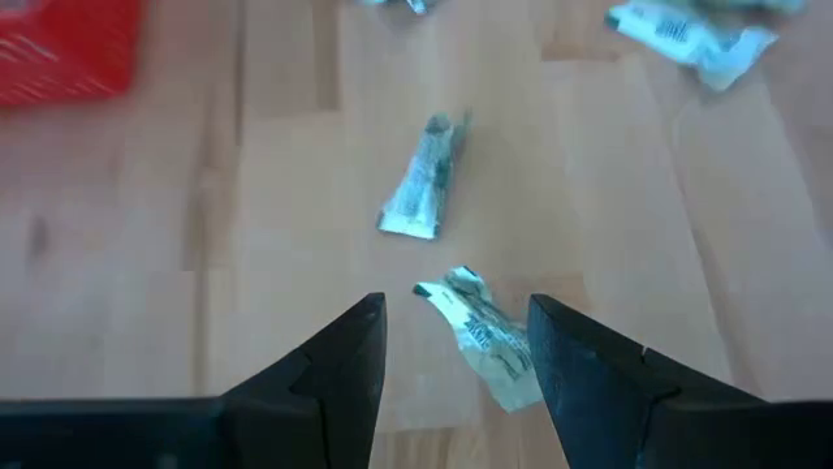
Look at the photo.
Please say whether the whitish printed wrapper located at column 492, row 340 appears left or right of the red basket located at column 68, row 38 in the photo.
right
Relative to the photo, should the whitish printed wrapper located at column 492, row 340 be pushed down or up so it arrives at the red basket located at column 68, row 38?
up
Would the fingertips overshoot the red basket located at column 68, row 38 if the gripper advanced 10 centimetres? Return a boolean.
True
Can you tell me whether moving the gripper 1 centimetre forward would bring its fingertips beyond the whitish printed wrapper located at column 492, row 340? Return a boolean.
False
